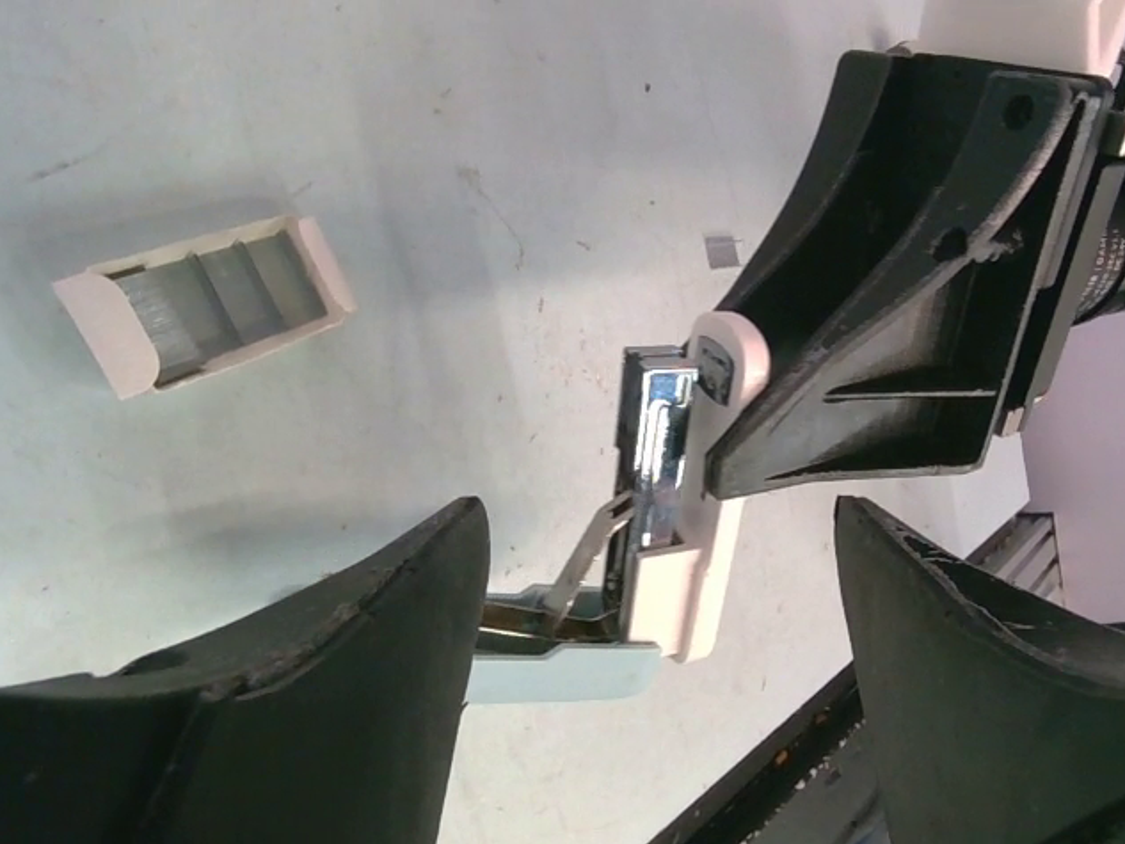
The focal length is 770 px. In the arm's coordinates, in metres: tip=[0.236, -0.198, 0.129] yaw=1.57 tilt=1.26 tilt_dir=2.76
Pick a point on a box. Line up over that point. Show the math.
Box: pixel (191, 308)
Where the gripper would land: (356, 536)
Offset right in the image ≈ -0.054 m
Offset up in the image ≈ 0.055 m
Image right, in the arm's axes = (cos(yaw), sin(yaw)) = (cos(1.57), sin(1.57)) = (0.001, 1.000)
Image up, in the arm's axes = (-sin(yaw), cos(yaw)) = (-1.000, 0.001)
Move = offset right * image right + offset up * image up = -0.054 * (0.001, 1.000) + 0.055 * (-1.000, 0.001) = (-0.055, -0.054) m
Target = tip + move = (0.236, -0.198) + (-0.055, -0.054) = (0.181, -0.252) m
Distance to move = sqrt((-0.055)^2 + (-0.054)^2) = 0.077 m
Already lined up (within 0.02 m)? 0.077 >= 0.02, so no
